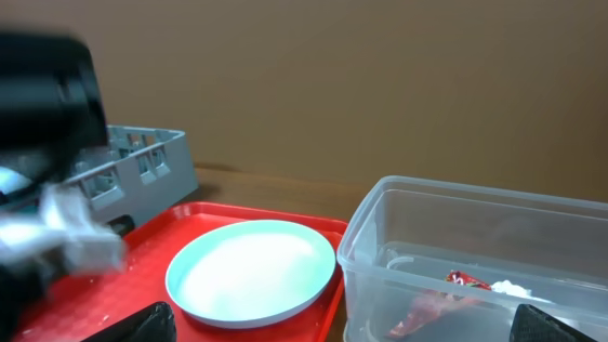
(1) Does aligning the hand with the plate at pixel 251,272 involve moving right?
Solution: No.
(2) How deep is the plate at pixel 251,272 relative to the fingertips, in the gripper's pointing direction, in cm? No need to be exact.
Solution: Around 26 cm to go.
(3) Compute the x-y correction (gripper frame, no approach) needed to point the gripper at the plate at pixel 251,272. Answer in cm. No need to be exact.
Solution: You'd move 11 cm to the left and 18 cm down.
